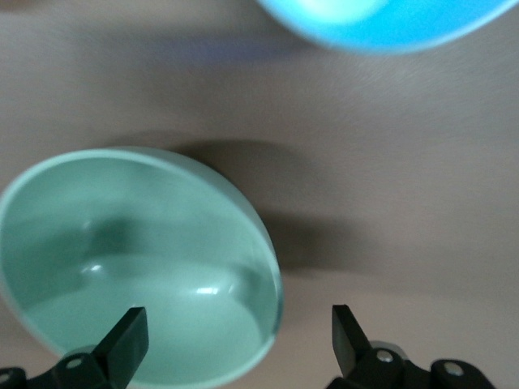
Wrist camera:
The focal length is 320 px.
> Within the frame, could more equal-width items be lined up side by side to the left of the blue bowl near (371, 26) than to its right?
yes
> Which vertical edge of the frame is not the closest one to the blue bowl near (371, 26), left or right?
left
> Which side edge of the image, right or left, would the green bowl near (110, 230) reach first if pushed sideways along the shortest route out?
left
